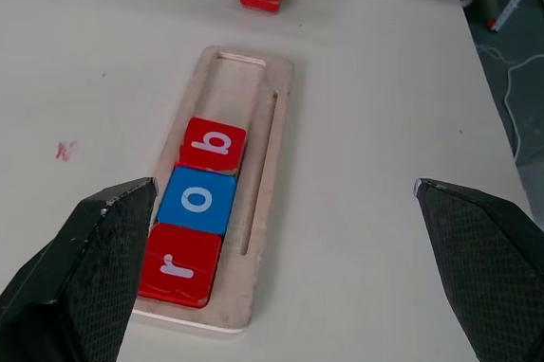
From this vantage point, how far off is the wooden tray? Use centimetres. -> About 22.3 cm
What's the spatial distance between the small blue tile located at (x=197, y=199) and the wooden tray located at (x=237, y=88)? Use centimetres. -> About 8.2 cm
Looking at the small blue tile, how wide is it? Use centimetres. -> About 3.1 cm
